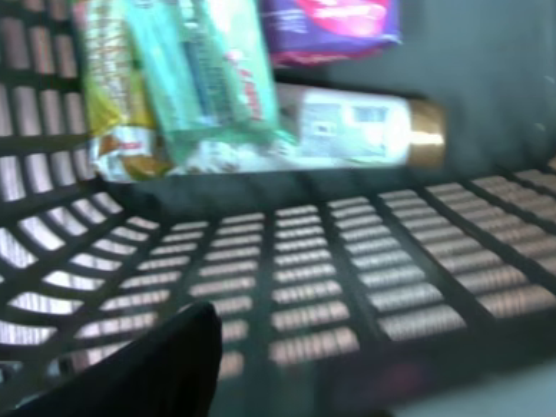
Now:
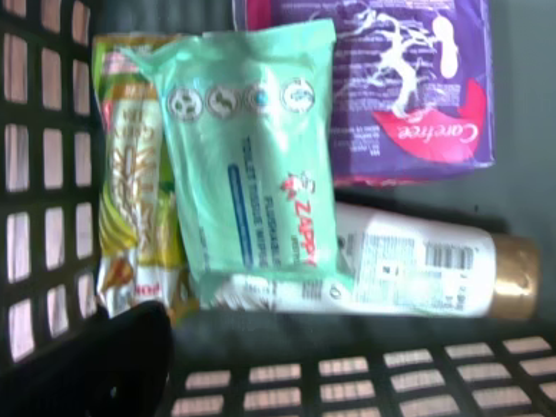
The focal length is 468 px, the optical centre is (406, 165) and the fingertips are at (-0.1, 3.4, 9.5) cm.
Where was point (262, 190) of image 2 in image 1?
[211, 62]
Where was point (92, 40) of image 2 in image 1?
out of view
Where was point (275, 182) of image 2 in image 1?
[221, 54]
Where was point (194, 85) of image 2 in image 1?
out of view
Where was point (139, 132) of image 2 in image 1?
[109, 23]
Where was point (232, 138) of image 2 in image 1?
[181, 19]
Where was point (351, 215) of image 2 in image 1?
[290, 90]
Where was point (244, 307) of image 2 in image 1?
[212, 169]
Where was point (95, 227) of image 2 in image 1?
[84, 111]
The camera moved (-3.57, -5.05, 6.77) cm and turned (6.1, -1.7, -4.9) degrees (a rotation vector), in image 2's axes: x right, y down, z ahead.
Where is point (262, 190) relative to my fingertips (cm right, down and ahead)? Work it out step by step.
Match in image 1: (211, 62)
Lens distortion: small
Without the rotation = (211, 62) rotated by (-6.1, 1.7, 4.9) degrees = (238, 99)
Shift in y = 99 - 190 = -91 px
Pixels from centre = 99 - 165 = -66 px
Depth = (focal length * move down - pixels from centre * move ahead) / shift = (468 * (-5.05) - (-66) * 6.77) / (-91) = (-2363.4 - (-446.82)) / (-91) = -1916.58 / (-91) = 21.1 cm
Right of the camera = (x - centre x) * depth / focal length = (262 - 406) * 21.1 / 468 = -6.5 cm
Down from the camera = (y - centre y) * depth / focal length = (190 - 165) * 21.1 / 468 = 1.1 cm
Offset = (right, down, depth) - fingertips = (-6.5, 1.1, 21.1) - (-0.1, 3.4, 9.5) = (-6.4, -2.3, 11.6) cm
Between the fingers? no
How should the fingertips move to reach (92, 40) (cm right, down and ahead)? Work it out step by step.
Match in image 1: out of view, so can't triangulate
Estimated depth ≈ 23.4 cm
Right of the camera ≈ -15.9 cm
Down from the camera ≈ -6.3 cm
Offset = (right, down, depth) - fingertips = (-15.9, -6.3, 23.4) - (-0.1, 3.4, 9.5) = (-15.8, -9.7, 13.9) cm
Between the fingers? no
